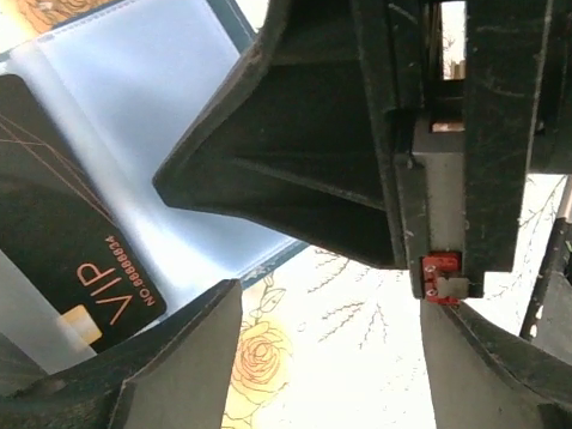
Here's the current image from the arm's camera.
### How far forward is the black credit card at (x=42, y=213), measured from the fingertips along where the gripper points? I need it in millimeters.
15 mm.

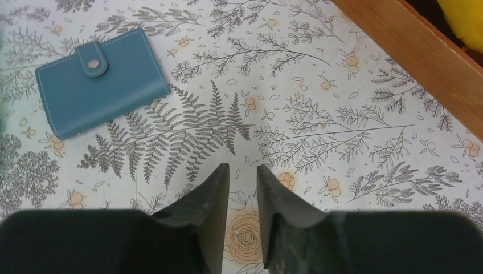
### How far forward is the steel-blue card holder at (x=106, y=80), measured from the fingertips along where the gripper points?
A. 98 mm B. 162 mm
A

